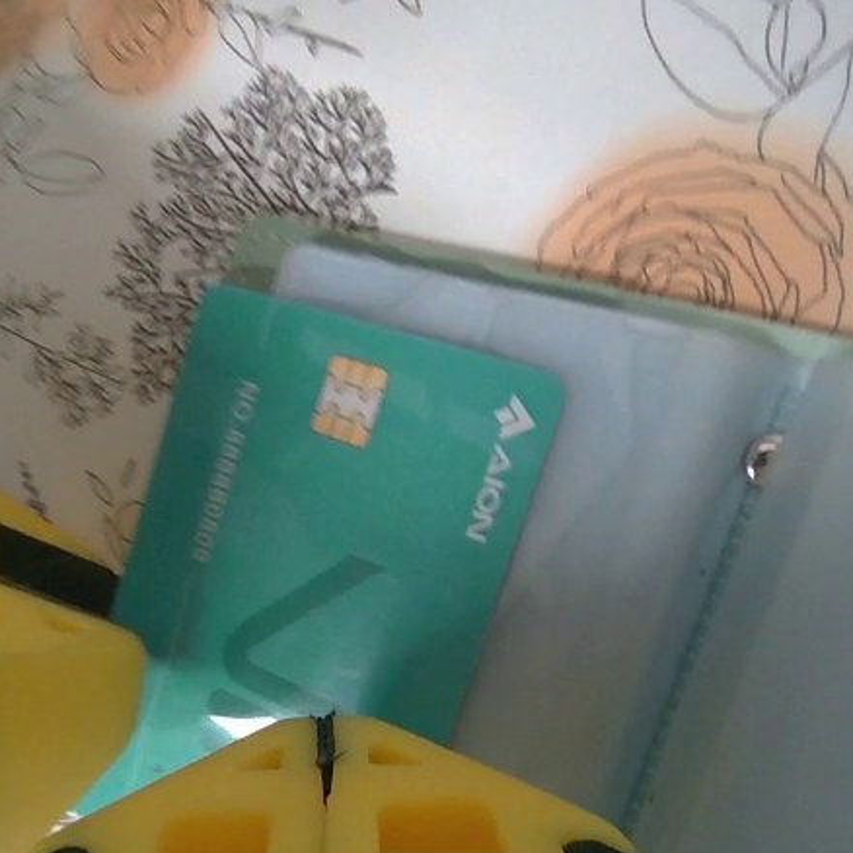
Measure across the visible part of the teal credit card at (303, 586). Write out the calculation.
Actual span ≈ 5.2 cm
Opposite edges: (138, 540), (483, 637)
Apparent span = sqrt((483 - 138)^2 + (637 - 540)^2) = 358 px
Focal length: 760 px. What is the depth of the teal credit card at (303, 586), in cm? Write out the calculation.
Distance from the camera = focal length * actual span / apparent span = 760 * 5.2 / 358 = 11.0 cm
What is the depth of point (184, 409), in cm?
11.2
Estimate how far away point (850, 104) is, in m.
0.090
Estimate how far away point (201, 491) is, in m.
0.111
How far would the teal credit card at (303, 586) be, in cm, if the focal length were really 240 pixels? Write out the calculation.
Distance from the camera = focal length * actual span / apparent span = 240 * 5.2 / 358 = 3.5 cm
